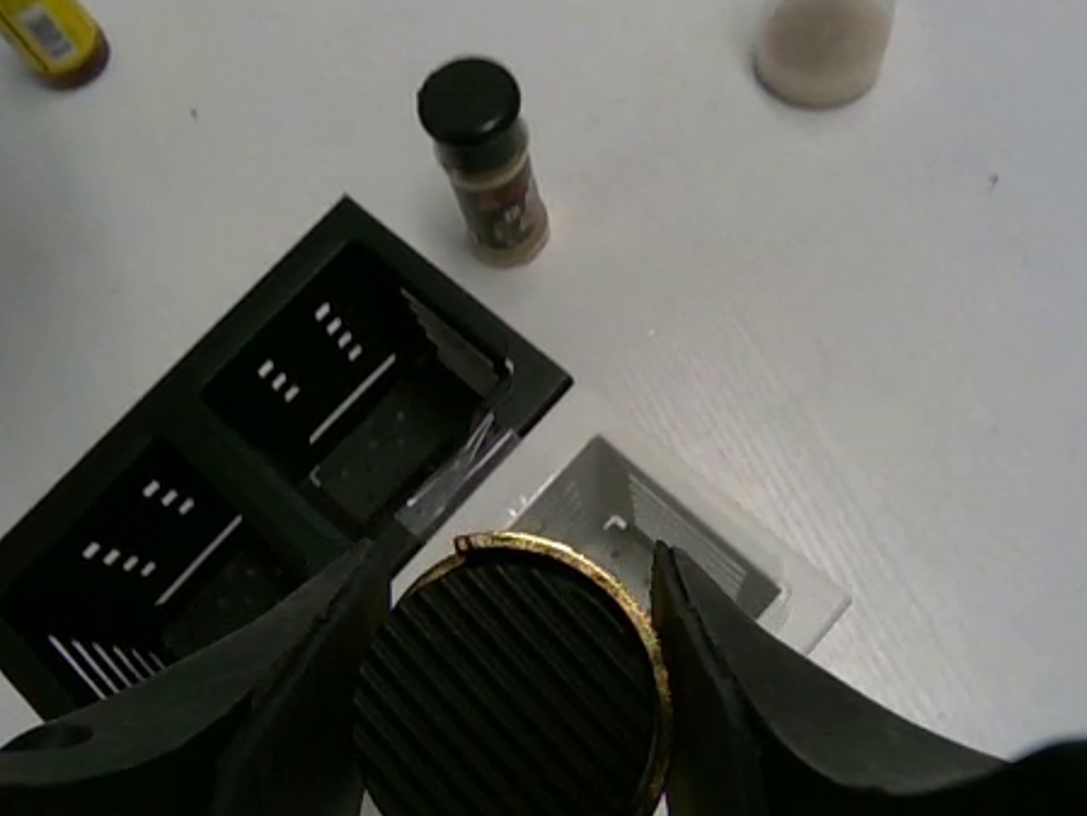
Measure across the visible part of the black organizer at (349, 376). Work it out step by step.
Actual size ~ 18.5 cm
Opposite edges: (41, 712), (462, 291)
Apparent size = sqrt((462 - 41)**2 + (712 - 291)**2) = 595 px
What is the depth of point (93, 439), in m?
0.46
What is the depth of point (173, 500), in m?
0.34
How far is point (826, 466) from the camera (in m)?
0.42
